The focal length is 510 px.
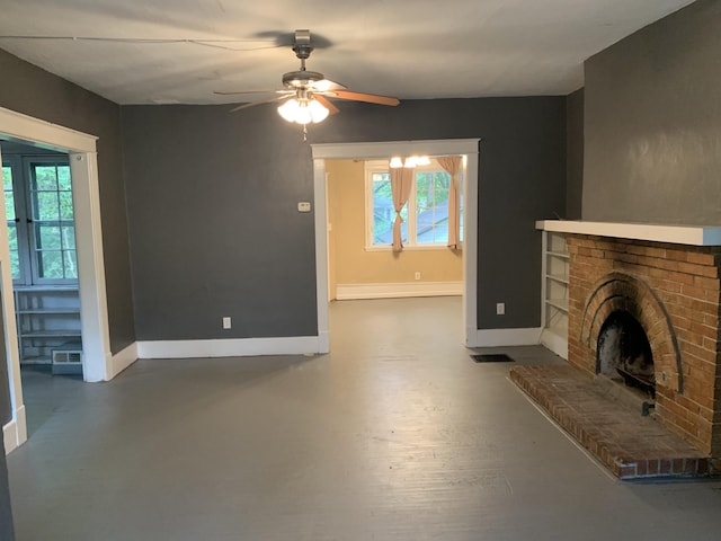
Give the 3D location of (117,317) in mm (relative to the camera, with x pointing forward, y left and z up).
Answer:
(4758, 2264, -436)

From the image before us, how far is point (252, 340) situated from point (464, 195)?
8.54 feet

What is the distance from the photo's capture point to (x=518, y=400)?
3799 mm

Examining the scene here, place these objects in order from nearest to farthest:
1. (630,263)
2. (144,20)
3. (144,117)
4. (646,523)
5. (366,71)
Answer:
1. (646,523)
2. (144,20)
3. (630,263)
4. (366,71)
5. (144,117)

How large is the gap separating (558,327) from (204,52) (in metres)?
4.06

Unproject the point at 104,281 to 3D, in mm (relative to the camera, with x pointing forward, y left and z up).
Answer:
(4480, 2250, -94)

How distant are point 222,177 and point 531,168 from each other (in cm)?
306

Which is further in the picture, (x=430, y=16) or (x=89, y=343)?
(x=89, y=343)

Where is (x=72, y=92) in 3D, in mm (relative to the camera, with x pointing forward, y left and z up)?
(4027, 2272, 1400)

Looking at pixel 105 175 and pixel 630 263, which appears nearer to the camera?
pixel 630 263

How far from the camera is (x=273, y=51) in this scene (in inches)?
133

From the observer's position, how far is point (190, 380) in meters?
4.46

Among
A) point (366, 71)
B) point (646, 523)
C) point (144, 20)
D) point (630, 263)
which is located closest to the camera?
point (646, 523)

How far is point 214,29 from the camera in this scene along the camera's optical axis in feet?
9.76

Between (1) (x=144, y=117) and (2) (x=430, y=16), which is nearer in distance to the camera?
(2) (x=430, y=16)

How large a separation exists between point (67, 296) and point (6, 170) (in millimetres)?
1415

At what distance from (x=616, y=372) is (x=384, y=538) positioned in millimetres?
2414

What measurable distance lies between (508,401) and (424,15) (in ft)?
8.78

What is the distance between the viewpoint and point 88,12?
2.69 metres

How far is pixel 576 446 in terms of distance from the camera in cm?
305

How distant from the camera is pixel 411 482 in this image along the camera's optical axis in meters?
2.71

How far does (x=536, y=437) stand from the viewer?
10.4 feet

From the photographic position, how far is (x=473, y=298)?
5203mm
